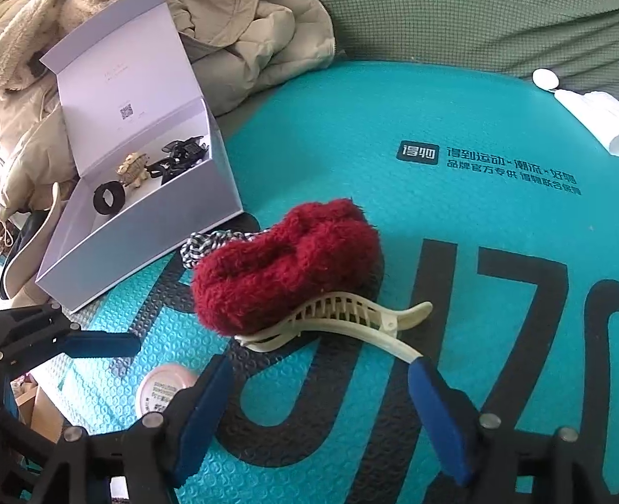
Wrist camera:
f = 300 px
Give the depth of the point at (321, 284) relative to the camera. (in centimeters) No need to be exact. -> It's roughly 15cm from the lens.
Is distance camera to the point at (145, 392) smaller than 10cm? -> no
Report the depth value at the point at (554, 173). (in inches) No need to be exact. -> Approximately 8in.
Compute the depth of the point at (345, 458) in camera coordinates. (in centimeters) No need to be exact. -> 13cm, roughly.
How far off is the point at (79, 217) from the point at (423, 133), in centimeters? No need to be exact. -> About 44cm, straight-line.
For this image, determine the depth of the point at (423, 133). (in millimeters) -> Maybe 285mm.
